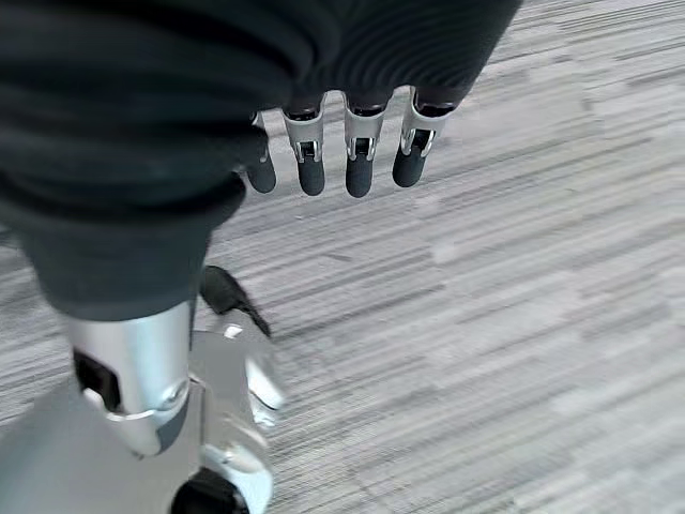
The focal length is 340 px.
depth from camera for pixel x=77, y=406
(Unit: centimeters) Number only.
22.3
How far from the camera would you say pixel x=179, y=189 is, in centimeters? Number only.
7.8
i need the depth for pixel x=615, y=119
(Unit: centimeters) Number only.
71.2
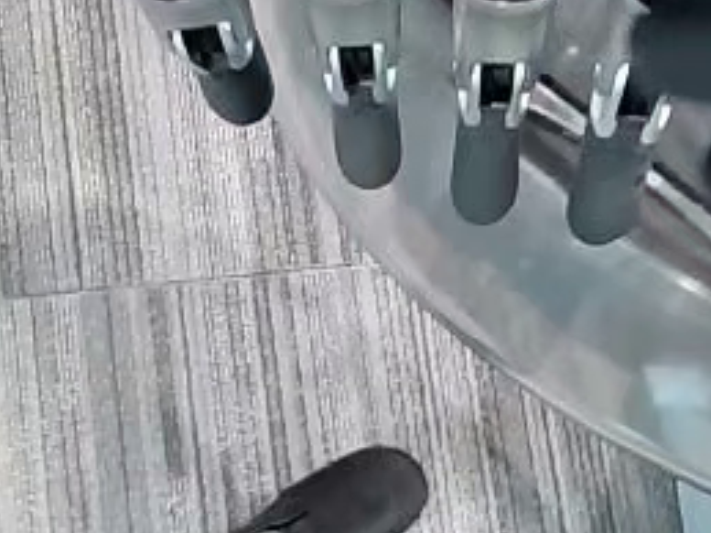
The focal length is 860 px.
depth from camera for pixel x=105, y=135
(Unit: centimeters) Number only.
59.9
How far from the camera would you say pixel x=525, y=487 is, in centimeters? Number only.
59.1
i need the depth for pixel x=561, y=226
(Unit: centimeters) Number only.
20.1
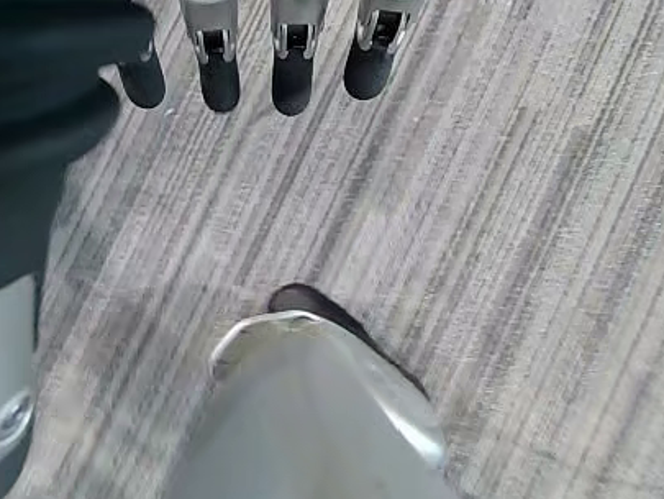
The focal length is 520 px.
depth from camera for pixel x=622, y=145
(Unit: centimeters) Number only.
53.6
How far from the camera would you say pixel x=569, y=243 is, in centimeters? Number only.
52.9
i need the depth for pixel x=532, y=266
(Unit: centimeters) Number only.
52.7
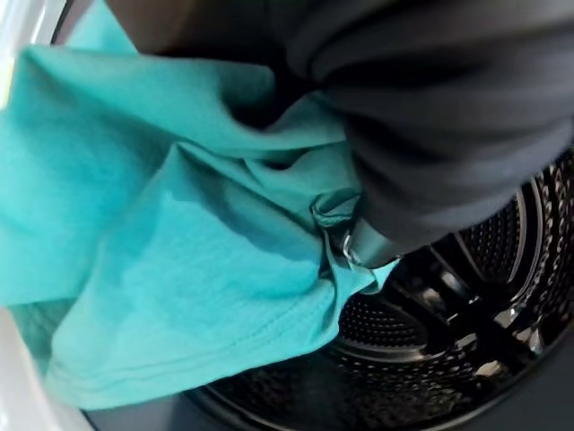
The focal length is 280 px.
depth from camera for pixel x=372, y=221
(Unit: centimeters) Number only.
8.8
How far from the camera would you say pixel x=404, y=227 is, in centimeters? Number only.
8.8
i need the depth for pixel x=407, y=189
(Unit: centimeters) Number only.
7.5
